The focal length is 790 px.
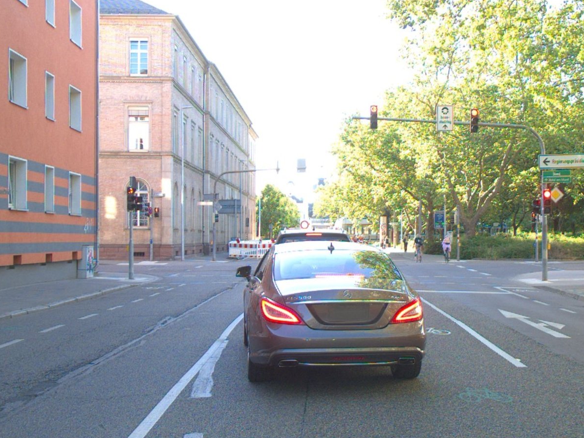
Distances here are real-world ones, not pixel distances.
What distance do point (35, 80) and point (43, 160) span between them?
2257 mm

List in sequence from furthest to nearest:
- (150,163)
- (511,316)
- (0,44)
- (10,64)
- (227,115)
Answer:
(227,115), (150,163), (10,64), (0,44), (511,316)

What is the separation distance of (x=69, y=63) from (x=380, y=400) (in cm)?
2183

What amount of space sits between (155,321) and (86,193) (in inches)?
569

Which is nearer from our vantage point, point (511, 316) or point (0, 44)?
point (511, 316)

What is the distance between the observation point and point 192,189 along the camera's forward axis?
54102mm

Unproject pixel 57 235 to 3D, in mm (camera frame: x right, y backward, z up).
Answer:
(-7346, -25337, -502)

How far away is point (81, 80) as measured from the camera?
27870 mm

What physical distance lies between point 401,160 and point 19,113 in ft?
157

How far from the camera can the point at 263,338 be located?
24.9 feet

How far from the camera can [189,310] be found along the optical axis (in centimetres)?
1663

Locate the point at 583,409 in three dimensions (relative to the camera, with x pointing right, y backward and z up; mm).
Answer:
(2638, -6973, -1644)

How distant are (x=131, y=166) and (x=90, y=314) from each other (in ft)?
102

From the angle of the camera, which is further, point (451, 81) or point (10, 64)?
point (451, 81)

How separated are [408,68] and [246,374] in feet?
139

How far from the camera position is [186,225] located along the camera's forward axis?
52089mm

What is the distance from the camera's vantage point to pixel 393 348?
7.48 m

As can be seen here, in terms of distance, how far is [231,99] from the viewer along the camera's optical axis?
239ft

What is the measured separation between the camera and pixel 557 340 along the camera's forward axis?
1164 centimetres

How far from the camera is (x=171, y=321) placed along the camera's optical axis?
1490 centimetres

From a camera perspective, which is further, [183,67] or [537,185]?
[537,185]

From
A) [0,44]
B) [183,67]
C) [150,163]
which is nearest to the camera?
[0,44]

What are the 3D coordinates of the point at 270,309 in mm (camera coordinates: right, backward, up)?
(-204, -7685, -841)
